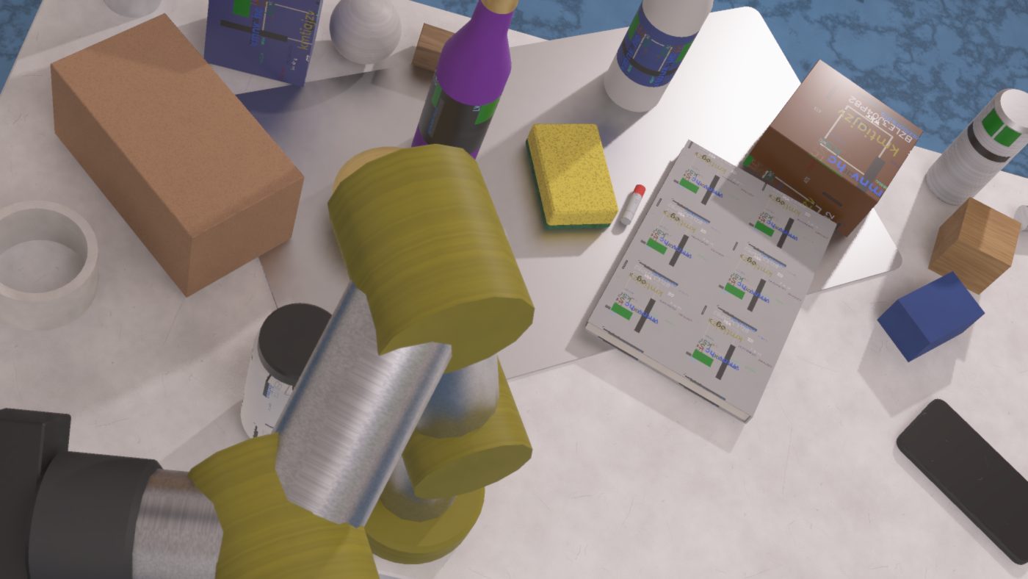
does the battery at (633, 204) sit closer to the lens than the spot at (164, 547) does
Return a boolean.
false

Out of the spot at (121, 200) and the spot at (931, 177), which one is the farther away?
The spot at (931, 177) is more distant.

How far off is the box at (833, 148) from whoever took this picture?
I'd say 1.27 meters.

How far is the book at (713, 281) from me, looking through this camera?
Around 1.21 meters.

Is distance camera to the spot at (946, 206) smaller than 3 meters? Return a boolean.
true

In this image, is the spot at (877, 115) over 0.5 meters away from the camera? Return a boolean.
true

